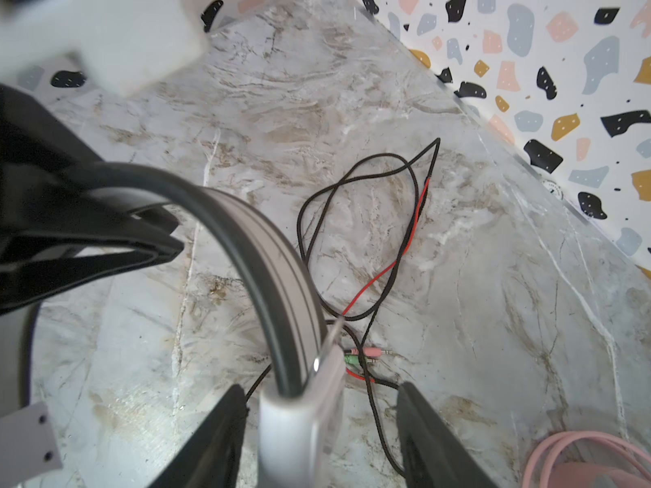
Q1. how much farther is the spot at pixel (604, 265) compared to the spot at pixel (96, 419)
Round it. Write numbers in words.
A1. five inches

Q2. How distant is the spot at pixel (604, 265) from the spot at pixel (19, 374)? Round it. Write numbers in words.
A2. twenty-four inches

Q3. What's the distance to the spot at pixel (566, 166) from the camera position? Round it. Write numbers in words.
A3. seventeen inches

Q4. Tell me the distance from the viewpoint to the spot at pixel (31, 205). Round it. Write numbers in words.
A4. three inches

